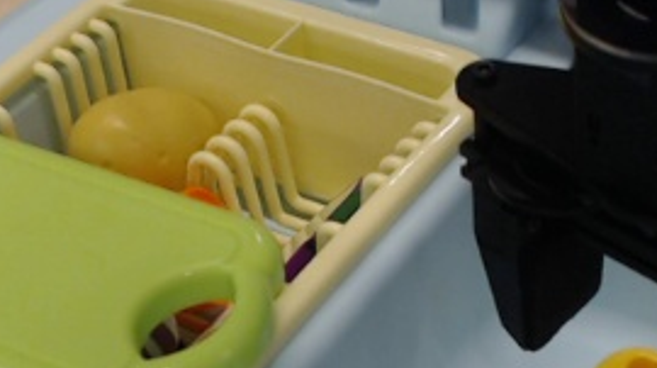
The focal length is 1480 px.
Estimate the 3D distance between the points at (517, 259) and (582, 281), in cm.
3.4
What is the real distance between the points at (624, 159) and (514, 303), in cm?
6.5
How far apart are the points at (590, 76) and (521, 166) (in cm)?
4.6
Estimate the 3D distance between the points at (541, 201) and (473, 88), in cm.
2.8
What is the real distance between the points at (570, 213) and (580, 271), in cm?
3.5
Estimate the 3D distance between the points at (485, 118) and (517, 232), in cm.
2.6
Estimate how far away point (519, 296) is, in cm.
33.6
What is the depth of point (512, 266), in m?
0.33
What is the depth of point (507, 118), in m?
0.31
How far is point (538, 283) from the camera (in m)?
0.34
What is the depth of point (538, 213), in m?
0.32
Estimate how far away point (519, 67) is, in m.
0.32
